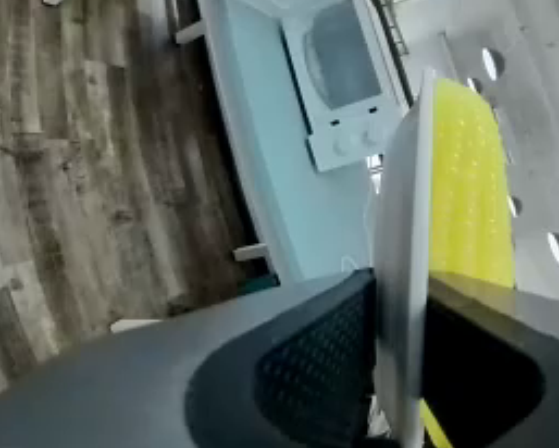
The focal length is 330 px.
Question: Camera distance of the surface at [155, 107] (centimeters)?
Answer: 138.1

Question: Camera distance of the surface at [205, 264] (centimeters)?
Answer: 152.1

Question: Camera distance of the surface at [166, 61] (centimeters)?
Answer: 144.7

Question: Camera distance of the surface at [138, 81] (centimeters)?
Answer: 130.8

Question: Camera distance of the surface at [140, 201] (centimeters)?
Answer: 128.2

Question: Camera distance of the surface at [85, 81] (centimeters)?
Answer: 109.9

